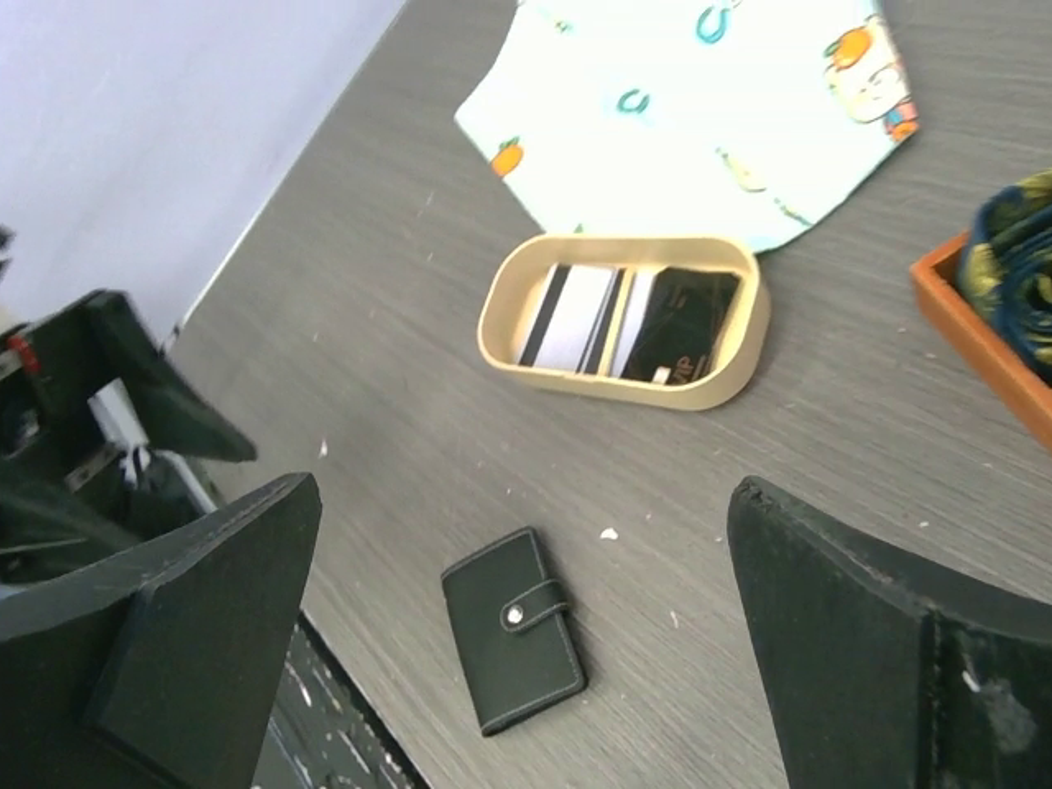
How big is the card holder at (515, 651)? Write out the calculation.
Physical size ≈ 10.5 cm
Edges: (489, 544), (538, 711)
Apparent size = √((538 − 489)² + (711 − 544)²) = 174 px
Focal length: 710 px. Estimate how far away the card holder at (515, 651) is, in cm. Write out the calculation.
Distance from the camera = focal length × physical size / apparent size = 710 × 10.5 / 174 = 42.8 cm
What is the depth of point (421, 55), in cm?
74.5
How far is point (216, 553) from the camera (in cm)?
10.2
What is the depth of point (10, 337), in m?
0.356
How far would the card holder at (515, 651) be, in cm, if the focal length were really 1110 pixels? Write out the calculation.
Distance from the camera = focal length × physical size / apparent size = 1110 × 10.5 / 174 = 67.0 cm
